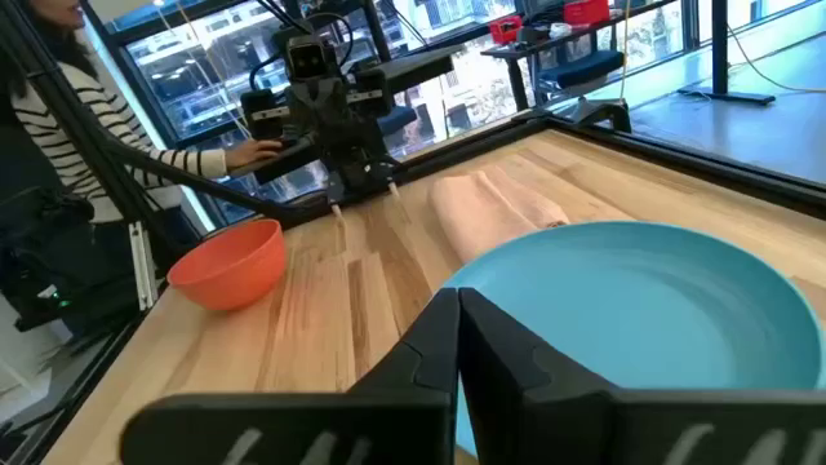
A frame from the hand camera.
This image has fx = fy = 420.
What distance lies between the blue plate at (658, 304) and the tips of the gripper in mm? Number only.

274

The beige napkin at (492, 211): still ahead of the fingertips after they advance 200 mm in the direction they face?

yes

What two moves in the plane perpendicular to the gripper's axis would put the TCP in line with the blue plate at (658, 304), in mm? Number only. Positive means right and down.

[171, 107]

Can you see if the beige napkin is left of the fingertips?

no

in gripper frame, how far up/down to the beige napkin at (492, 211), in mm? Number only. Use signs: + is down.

107

